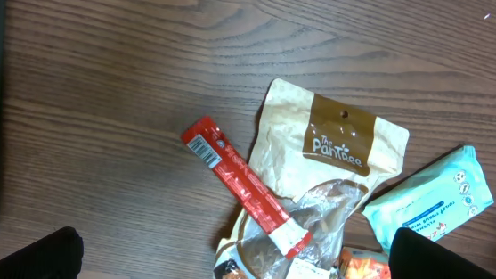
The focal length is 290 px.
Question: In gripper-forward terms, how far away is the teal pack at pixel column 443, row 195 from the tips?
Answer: About 16.9 centimetres.

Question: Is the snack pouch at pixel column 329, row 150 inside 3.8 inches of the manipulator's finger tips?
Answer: no

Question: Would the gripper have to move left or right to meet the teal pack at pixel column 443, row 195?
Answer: Hmm, right.

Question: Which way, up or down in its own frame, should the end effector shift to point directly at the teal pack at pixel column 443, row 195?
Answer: Go down.

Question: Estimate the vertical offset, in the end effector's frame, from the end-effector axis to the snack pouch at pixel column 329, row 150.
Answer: Shift 5.2 centimetres down.

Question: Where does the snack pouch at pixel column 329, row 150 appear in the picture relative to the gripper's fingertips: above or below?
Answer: The snack pouch at pixel column 329, row 150 appears above the gripper's fingertips in the picture.

